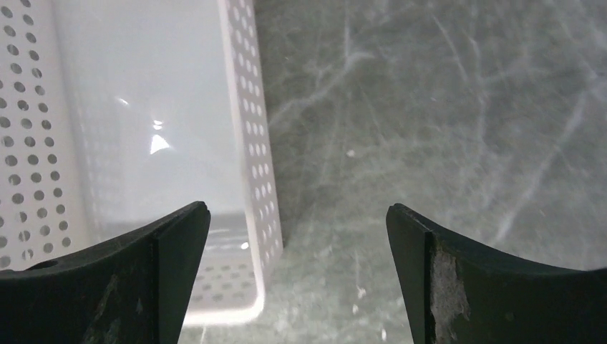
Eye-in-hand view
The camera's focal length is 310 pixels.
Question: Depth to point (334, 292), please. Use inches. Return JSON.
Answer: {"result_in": 10.3}

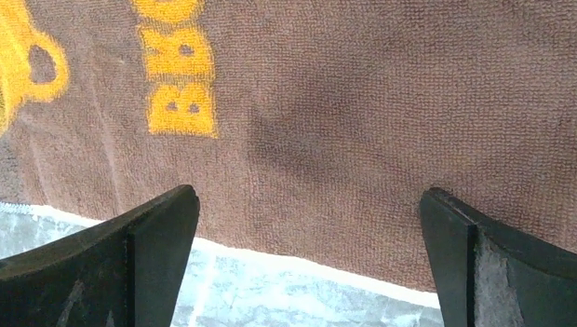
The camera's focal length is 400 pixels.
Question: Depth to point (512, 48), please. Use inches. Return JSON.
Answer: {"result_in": 5.0}

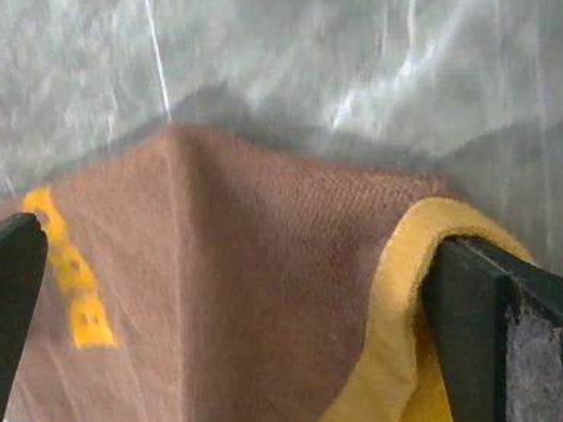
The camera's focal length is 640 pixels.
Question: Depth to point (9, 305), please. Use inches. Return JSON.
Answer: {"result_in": 5.1}

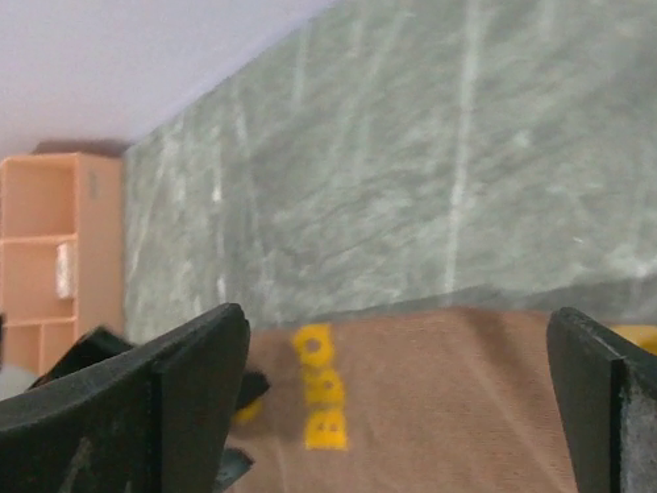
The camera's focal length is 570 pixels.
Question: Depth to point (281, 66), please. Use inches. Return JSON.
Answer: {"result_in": 16.4}

